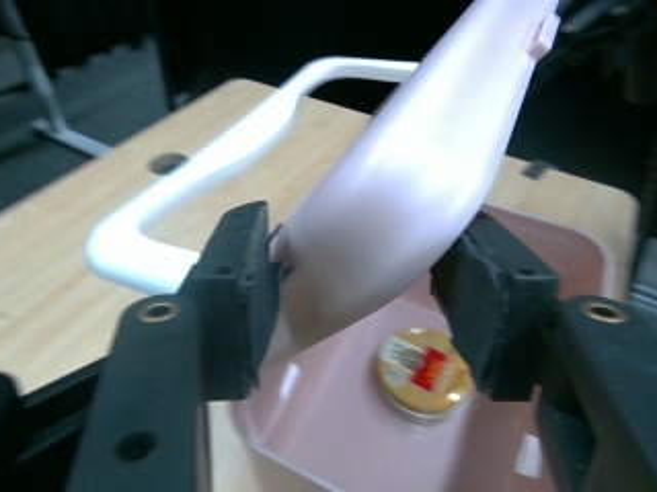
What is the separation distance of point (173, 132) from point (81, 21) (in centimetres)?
180.6

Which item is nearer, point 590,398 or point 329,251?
point 590,398

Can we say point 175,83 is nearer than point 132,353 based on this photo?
No

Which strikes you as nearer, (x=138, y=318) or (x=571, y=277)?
(x=138, y=318)

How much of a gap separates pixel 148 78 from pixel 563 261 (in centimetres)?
219.6

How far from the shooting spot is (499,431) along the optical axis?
1.060 ft

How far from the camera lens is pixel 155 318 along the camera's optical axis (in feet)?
0.230

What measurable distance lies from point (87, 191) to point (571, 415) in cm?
54.7

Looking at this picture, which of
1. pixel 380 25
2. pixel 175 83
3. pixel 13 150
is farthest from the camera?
pixel 13 150

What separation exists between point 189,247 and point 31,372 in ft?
0.564

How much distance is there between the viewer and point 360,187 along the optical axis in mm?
87

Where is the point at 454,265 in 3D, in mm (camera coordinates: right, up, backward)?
(26, -4, -94)

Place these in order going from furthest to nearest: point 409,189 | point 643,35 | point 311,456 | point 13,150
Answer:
point 13,150 > point 311,456 > point 643,35 > point 409,189

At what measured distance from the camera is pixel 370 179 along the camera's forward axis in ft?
0.286

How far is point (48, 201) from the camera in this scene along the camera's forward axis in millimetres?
489

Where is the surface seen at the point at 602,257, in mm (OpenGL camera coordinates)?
(182, -7, -298)

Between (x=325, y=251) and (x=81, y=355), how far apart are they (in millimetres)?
341

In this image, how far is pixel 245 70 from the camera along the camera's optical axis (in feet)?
4.687

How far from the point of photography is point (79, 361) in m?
0.349

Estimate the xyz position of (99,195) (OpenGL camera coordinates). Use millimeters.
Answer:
(-262, 58, -501)

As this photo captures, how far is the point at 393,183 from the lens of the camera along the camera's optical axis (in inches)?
3.40

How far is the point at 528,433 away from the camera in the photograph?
321 mm

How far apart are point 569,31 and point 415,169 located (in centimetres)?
22.0
